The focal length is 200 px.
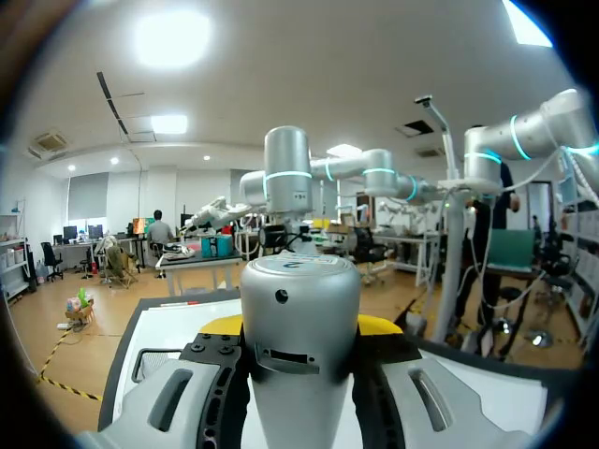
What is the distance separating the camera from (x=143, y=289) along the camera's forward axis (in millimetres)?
2363

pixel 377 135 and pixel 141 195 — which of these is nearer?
pixel 377 135

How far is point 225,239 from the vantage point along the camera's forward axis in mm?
1521

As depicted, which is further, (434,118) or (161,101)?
(161,101)

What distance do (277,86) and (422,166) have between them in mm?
4064

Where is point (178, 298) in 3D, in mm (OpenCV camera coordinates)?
(-468, 250, 599)

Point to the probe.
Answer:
[299,327]

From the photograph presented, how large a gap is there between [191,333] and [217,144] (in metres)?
3.91

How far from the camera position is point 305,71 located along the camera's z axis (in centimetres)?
162.3

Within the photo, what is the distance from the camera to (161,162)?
3.56 meters

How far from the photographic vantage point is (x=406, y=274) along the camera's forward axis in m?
3.24

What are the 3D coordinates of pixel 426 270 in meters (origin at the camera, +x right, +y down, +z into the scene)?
(1.918, 0.616, 2.659)

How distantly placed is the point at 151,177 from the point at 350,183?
534.3 centimetres

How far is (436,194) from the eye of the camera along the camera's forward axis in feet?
2.67

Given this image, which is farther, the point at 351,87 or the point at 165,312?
the point at 351,87

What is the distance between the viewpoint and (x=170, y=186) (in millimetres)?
3912

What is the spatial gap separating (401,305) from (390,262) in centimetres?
173.1

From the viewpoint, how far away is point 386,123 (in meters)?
2.69
